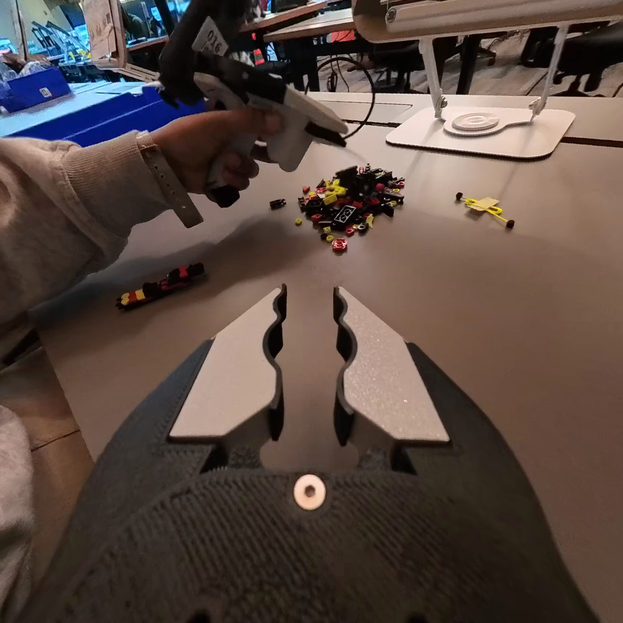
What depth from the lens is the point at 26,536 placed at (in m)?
0.146

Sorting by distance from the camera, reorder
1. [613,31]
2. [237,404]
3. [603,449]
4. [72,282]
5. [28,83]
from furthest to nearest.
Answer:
[613,31]
[28,83]
[72,282]
[603,449]
[237,404]

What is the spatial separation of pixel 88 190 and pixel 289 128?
0.192 m

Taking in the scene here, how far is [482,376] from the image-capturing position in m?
0.172

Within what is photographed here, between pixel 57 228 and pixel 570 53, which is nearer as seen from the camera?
pixel 57 228

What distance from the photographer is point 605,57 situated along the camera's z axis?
1.402m

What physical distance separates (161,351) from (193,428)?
194 mm

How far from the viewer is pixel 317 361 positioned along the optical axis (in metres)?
0.198

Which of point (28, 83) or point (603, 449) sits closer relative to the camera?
point (603, 449)

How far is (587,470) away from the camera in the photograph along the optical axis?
13.3cm

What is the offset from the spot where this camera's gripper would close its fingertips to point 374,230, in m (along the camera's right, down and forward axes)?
(0.070, -0.075, 0.135)

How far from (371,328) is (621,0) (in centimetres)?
36.7

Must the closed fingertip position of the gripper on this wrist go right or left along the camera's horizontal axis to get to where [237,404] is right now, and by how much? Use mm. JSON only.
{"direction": "left", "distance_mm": 20}

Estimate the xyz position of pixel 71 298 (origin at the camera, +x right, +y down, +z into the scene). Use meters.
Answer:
(-0.276, -0.015, 0.300)

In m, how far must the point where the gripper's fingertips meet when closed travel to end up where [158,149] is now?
0.216

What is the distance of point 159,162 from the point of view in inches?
9.65

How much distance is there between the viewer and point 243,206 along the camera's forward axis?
37.0cm

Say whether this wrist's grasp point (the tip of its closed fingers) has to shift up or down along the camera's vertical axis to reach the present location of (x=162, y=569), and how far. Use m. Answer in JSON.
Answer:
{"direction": "down", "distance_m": 0.055}

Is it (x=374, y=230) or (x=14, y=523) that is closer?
(x=14, y=523)

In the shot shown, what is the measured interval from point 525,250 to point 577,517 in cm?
19.9

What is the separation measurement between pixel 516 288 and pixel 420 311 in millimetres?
79

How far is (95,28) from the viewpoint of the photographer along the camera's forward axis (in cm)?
91.8

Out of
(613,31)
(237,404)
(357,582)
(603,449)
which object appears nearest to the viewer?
(357,582)

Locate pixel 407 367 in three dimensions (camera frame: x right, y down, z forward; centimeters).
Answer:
(3.0, 1.8, 8.3)

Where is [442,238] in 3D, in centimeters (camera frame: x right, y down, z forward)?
(13.1, -7.3, 26.2)

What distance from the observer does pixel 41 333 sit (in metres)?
0.270

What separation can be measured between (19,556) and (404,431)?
0.221 m
